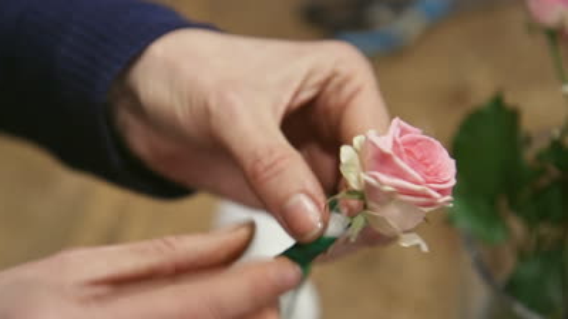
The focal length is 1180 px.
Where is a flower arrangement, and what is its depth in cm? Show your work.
Location: (386, 188)
Endpoints: (296, 261), (440, 144)
Span in pixels = sqrt((440 - 296)**2 + (261 - 144)**2) = 186 px
True span ~ 7.0 cm
Distance = focal length * true span / span in pixels = 1180 * 7.0 / 186 = 44.4 cm
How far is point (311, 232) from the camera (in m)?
0.485
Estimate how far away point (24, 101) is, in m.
0.652
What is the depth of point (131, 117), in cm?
63.0
